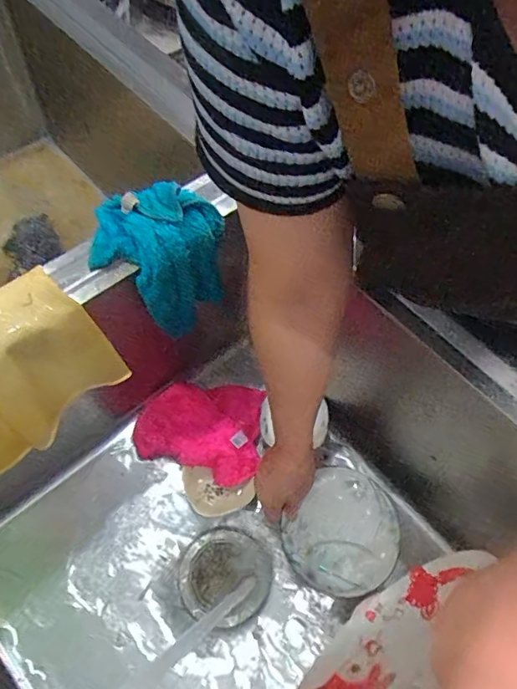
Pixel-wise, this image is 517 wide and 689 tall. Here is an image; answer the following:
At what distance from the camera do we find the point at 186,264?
501 millimetres

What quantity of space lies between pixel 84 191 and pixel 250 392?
1.739ft

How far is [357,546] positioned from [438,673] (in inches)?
14.81

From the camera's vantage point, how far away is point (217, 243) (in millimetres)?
523

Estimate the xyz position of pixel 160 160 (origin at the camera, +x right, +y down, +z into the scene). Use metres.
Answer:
(-0.200, -0.374, 1.019)

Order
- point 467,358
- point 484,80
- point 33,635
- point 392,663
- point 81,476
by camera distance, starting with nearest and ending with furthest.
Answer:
point 484,80 < point 392,663 < point 467,358 < point 33,635 < point 81,476

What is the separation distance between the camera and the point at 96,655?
0.57 meters

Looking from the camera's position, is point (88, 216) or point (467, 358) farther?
point (88, 216)

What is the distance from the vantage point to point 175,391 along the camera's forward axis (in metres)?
0.71

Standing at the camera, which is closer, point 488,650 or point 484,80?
point 484,80

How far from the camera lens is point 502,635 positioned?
9.13 inches

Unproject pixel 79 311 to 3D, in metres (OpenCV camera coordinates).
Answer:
(-0.169, -0.031, 0.472)

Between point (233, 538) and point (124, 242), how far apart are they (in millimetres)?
397

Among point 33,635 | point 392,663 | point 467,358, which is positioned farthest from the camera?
point 33,635

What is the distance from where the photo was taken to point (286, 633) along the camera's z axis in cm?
59.4

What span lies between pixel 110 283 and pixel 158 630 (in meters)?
0.41

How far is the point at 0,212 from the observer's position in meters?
0.89

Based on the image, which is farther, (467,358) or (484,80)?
(467,358)

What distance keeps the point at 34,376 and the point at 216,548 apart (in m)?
0.33

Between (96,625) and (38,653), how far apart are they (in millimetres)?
65

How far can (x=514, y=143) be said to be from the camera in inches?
7.68

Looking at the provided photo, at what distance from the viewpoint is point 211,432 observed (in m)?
0.67

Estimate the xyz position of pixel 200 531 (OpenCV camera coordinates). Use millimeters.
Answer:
(-75, 242, 648)
